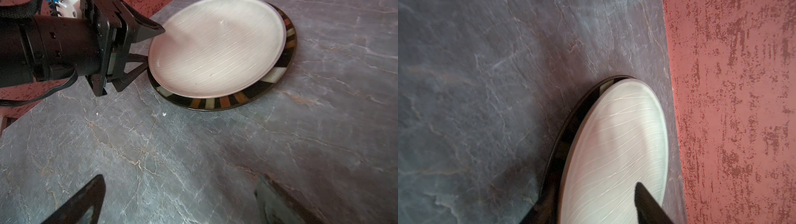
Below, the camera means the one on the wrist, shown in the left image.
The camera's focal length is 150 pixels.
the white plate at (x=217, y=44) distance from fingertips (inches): 8.5
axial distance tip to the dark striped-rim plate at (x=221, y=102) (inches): 4.1
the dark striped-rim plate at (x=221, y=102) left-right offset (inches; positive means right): 2.2
